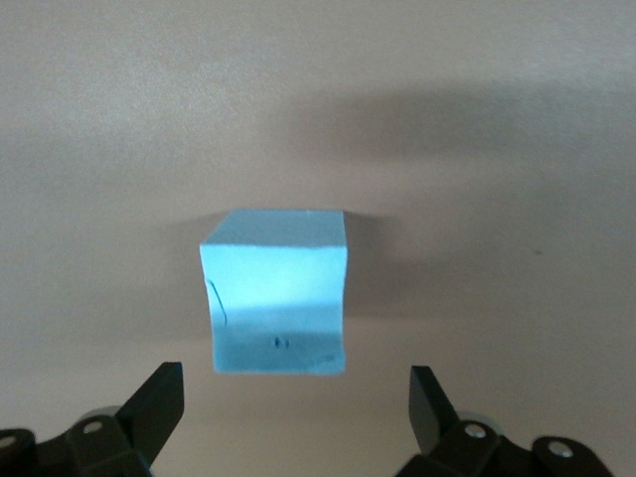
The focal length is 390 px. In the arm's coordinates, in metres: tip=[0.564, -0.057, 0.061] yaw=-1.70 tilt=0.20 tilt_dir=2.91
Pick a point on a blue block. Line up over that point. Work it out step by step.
Blue block: at (278, 298)
Going straight down, the gripper lands at: (305, 319)
Gap right in the picture ≈ -0.004 m
Gap up in the picture ≈ 0.045 m
Picture right, in the arm's axes = (cos(yaw), sin(yaw)) = (cos(-1.70), sin(-1.70)) = (-0.129, -0.992)
Picture up, in the arm's axes = (-sin(yaw), cos(yaw)) = (0.992, -0.129)
Move = gap right × picture right + gap up × picture up = -0.004 × (-0.129, -0.992) + 0.045 × (0.992, -0.129) = (0.045, -0.002) m
Goal = tip + move = (0.564, -0.057) + (0.045, -0.002) = (0.609, -0.059) m
Length of the move = √(0.045² + (-0.002)²) = 0.045 m
Lined up before the move (within 0.02 m)? 0.045 ≥ 0.02, so no
